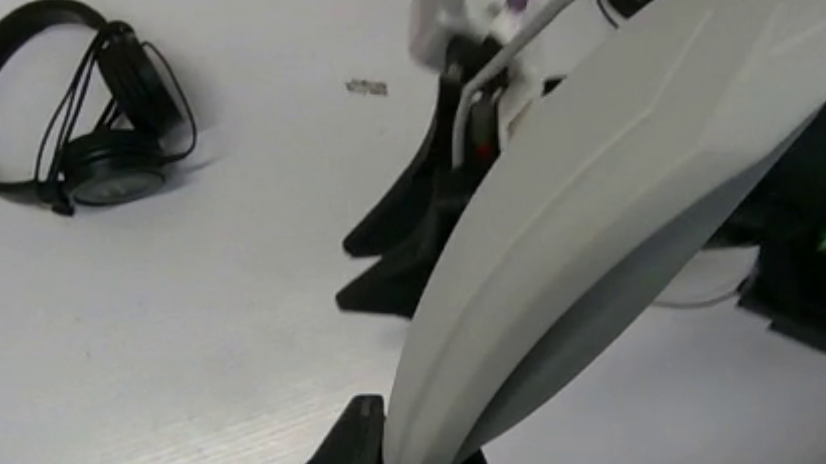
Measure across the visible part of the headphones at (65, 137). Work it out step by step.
True size ≈ 13.4 cm
Opposite edges: (36, 201), (118, 22)
Size in the image = √((118 − 36)² + (201 − 22)²) = 197 px
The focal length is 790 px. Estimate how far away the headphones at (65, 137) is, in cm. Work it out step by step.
Depth = focal length × true size ÷ size in the image = 790 × 13.4 ÷ 197 = 53.7 cm
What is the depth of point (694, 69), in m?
0.075
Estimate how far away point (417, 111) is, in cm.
58.2
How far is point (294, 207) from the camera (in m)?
0.571
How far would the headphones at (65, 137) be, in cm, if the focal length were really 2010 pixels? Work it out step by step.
Depth = focal length × true size ÷ size in the image = 2010 × 13.4 ÷ 197 = 136.7 cm
